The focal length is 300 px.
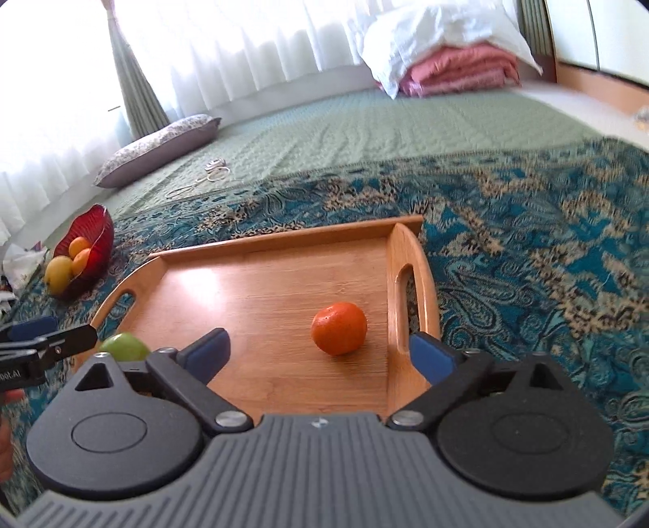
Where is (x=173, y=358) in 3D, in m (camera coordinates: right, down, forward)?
(-0.048, 0.032, 0.086)

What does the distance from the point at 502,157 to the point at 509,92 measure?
0.75m

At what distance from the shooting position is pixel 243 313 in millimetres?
286

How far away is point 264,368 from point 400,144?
1.767 ft

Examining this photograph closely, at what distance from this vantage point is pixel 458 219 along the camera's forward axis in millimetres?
301

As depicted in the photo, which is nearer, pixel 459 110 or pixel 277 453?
pixel 277 453

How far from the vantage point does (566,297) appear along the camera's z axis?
197 mm

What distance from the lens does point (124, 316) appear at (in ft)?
1.03

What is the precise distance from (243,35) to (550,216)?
1.62 m

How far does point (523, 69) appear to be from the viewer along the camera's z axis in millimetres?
955

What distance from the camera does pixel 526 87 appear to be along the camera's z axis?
0.91 m

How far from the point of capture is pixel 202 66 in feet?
4.42

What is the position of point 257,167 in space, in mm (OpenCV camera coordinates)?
(-154, -223, 697)

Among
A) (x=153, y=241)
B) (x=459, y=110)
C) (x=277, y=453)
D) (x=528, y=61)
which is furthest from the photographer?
(x=528, y=61)

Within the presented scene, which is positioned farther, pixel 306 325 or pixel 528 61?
pixel 528 61

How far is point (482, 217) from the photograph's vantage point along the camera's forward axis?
32.5 cm

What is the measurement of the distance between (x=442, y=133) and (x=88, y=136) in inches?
64.06

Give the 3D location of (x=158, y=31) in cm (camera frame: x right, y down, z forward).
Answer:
(-94.1, -131.2, 117.6)

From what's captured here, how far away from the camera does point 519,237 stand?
27.4 cm

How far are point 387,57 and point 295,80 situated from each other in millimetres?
580

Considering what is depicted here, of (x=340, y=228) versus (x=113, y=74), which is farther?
(x=113, y=74)

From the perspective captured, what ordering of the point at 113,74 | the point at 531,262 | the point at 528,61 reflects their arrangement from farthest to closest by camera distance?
the point at 113,74 → the point at 528,61 → the point at 531,262

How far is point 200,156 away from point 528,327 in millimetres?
1152
